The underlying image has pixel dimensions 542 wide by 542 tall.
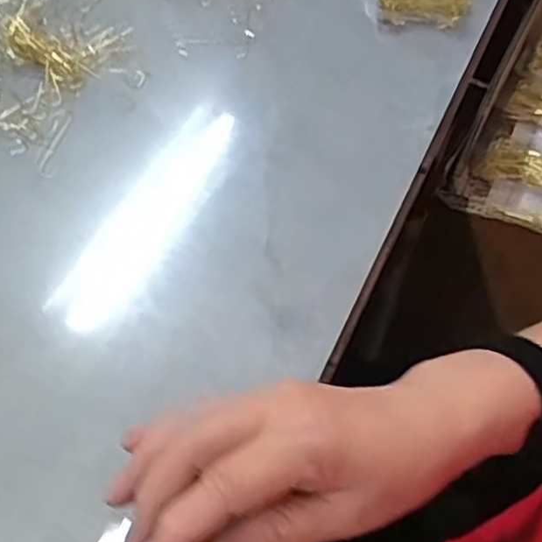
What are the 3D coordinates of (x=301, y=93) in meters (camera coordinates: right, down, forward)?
(0.022, -0.127, 0.486)

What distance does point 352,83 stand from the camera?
49.2 cm

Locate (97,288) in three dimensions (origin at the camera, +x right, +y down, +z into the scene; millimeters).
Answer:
(-102, 10, 394)

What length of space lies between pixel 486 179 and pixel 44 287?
44.4 centimetres

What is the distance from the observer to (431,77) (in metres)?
0.508

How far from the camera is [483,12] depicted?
54.7 cm

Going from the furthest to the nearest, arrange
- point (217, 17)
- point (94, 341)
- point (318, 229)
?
1. point (217, 17)
2. point (318, 229)
3. point (94, 341)

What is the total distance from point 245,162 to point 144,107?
0.296 feet

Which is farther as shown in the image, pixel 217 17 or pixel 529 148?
pixel 529 148

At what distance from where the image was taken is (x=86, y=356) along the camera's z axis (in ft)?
1.202

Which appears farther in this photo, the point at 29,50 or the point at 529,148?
the point at 529,148

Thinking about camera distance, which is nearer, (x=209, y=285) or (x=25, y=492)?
(x=25, y=492)

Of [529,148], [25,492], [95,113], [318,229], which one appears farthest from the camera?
[529,148]

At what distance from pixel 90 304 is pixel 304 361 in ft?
0.415

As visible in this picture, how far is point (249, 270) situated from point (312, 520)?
0.578 ft

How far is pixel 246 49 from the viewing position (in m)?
0.518

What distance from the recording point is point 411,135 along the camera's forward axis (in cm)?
47.5

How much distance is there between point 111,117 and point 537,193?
1.320 feet

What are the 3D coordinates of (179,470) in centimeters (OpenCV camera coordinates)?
(-3.6, 7.8, 26.4)

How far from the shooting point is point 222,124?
46.5cm

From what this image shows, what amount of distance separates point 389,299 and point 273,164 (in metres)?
0.258

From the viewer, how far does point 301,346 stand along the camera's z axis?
37.8 centimetres

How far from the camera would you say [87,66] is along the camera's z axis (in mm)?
491
